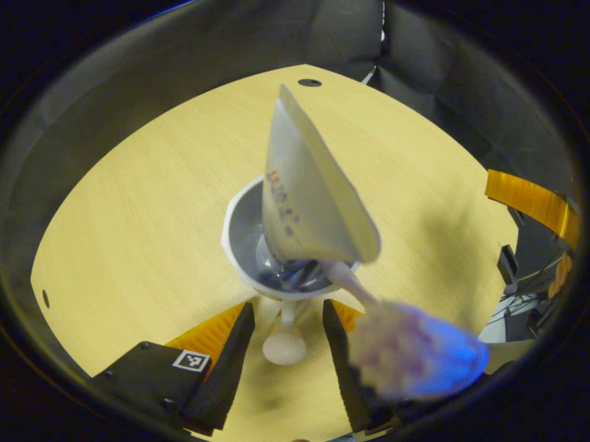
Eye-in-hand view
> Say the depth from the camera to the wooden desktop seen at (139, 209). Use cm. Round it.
25 cm
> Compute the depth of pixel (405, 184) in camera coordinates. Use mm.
269 mm
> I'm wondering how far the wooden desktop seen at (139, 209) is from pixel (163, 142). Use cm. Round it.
17 cm
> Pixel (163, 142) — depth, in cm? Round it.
31 cm
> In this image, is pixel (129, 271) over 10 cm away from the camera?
yes
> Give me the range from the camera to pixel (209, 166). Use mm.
272 mm
